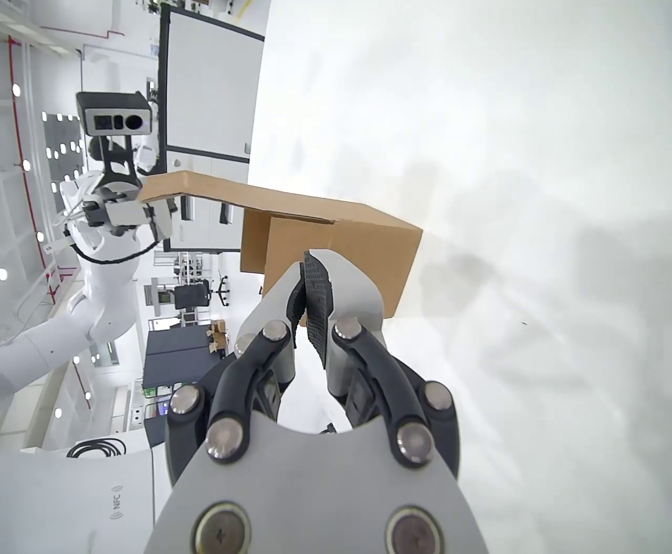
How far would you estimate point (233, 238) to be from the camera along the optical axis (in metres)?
0.969

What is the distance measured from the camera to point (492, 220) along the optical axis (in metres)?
0.142

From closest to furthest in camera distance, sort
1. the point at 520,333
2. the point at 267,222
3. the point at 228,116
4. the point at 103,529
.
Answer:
the point at 520,333 < the point at 267,222 < the point at 103,529 < the point at 228,116

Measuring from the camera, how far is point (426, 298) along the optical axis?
0.611 ft

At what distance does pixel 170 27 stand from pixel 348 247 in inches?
34.01

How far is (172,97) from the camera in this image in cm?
68.3

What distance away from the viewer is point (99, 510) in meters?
0.258

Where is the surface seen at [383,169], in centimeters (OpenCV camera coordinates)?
(5.4, -9.1, 22.4)

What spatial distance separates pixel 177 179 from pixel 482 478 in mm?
264

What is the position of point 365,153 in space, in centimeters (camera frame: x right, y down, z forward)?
(4.2, -11.6, 24.6)

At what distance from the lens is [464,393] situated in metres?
0.158

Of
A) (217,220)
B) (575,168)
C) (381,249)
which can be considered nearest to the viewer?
(575,168)

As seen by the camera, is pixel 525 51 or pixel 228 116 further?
pixel 228 116

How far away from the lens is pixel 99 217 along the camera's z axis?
24.1 centimetres

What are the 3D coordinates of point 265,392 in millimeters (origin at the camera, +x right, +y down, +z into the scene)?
(-18, 37, 78)

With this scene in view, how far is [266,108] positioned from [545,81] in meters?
0.521

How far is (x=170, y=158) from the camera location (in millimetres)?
750

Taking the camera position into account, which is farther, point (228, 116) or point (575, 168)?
point (228, 116)

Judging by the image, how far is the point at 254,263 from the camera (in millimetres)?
215

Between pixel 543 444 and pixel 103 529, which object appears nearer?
pixel 543 444

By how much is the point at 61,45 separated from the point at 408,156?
8672 mm

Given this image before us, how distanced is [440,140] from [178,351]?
5.155 meters

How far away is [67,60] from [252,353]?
8696 mm
